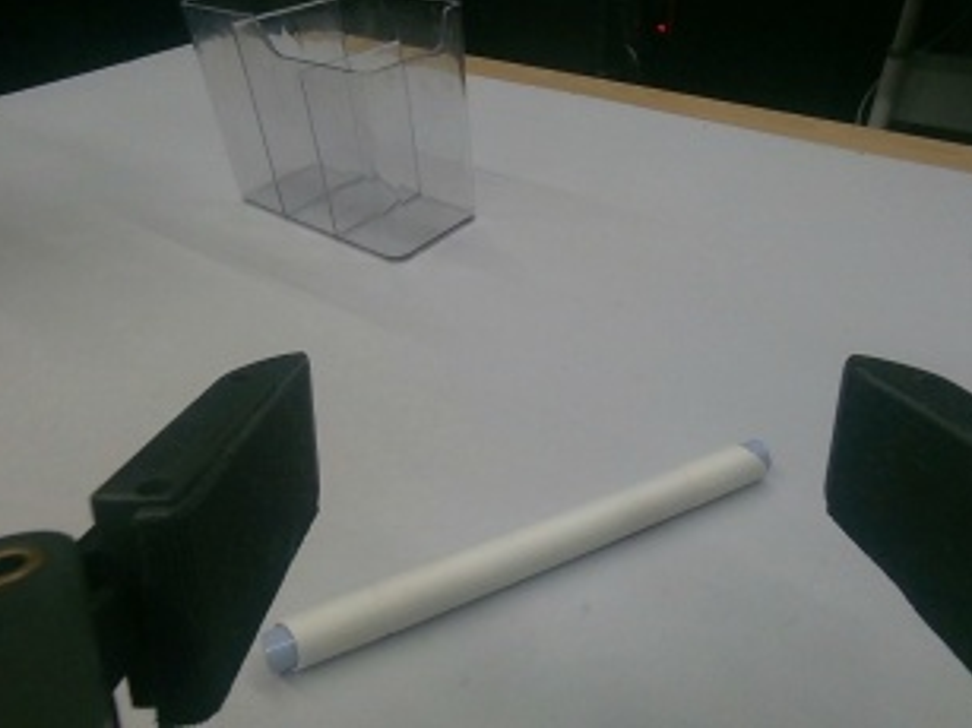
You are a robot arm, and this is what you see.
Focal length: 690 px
Query: Estimate the actual length of the tube at (517, 555).
Result: 14.3 cm
Query: The tube at (517, 555) — how wide is it in reality?
Result: 1.3 cm
Query: At what distance from the camera does the tube at (517, 555) appear?
Result: 17.8 cm
